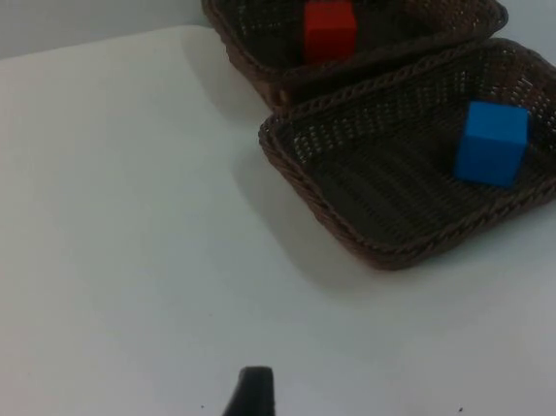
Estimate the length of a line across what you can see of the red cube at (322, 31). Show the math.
True size ≈ 5.3 cm
Edges: (303, 32), (356, 30)
Apparent size = √((356 − 303)² + (32 − 30)²) = 53 px
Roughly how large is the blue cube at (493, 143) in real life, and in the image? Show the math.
True size ≈ 6.8 cm
Edges: (485, 182), (501, 105)
Apparent size = √((501 − 485)² + (182 − 105)²) = 79 px
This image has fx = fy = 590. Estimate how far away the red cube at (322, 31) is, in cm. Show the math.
Depth = focal length × true size / apparent size = 590 × 5.3 / 53 = 59.0 cm
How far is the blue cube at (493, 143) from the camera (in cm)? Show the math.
Depth = focal length × true size / apparent size = 590 × 6.8 / 79 = 50.8 cm
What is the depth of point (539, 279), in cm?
48.7
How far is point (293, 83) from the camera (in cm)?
56.0
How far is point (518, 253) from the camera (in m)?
0.51
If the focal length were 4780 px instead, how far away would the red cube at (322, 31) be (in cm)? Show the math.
Depth = focal length × true size / apparent size = 4780 × 5.3 / 53 = 478.0 cm
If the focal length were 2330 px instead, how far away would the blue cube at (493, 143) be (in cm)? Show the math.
Depth = focal length × true size / apparent size = 2330 × 6.8 / 79 = 200.6 cm
